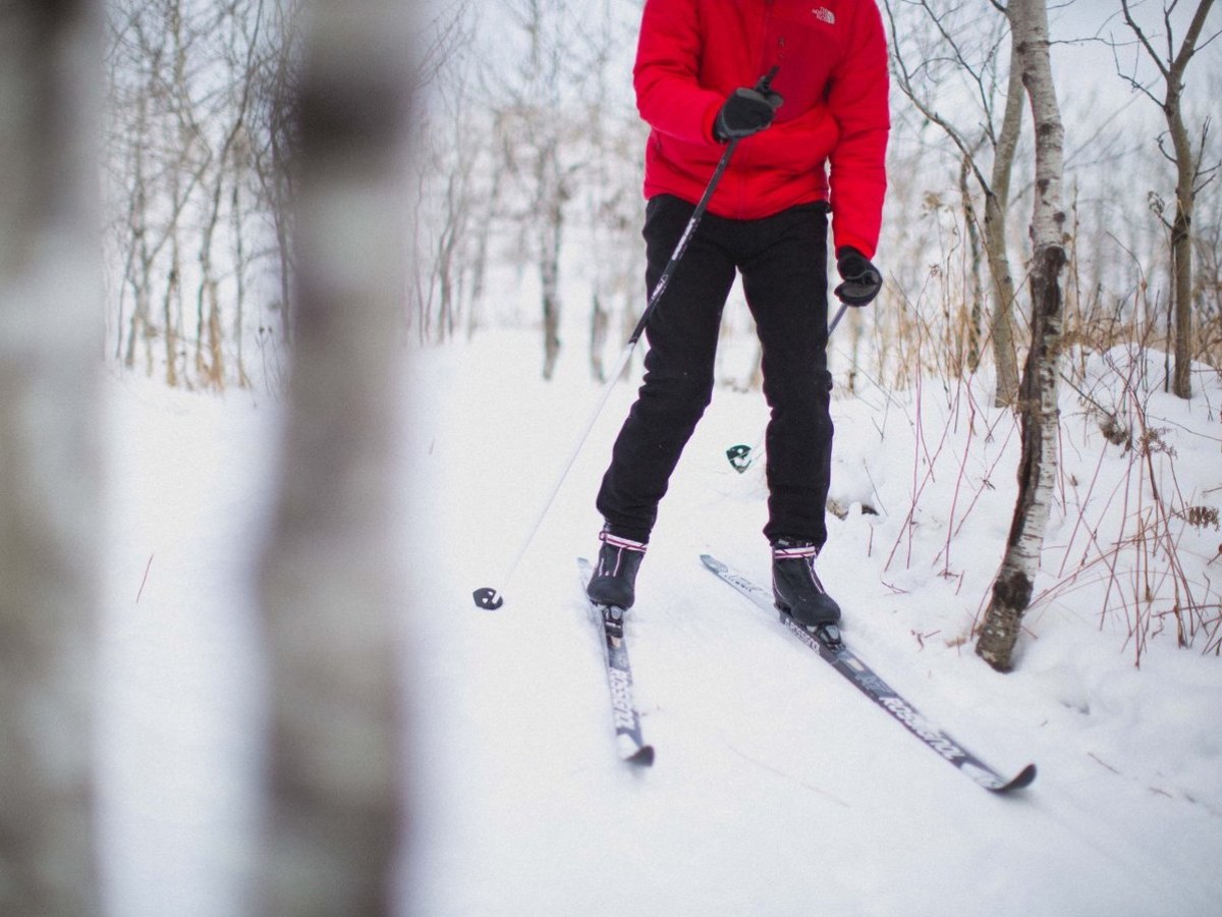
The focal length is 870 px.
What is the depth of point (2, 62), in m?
0.911
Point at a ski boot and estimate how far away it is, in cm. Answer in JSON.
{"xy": [615, 579], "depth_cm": 199.3}
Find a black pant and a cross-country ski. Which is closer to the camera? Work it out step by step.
Black pant: pixel (692, 353), depth ≈ 199.2 cm
Cross-country ski: pixel (874, 686), depth ≈ 169.3 cm
Depths: 169.3 < 199.2
Closer to the camera: cross-country ski
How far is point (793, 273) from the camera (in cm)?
195.9
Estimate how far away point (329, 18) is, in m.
0.822
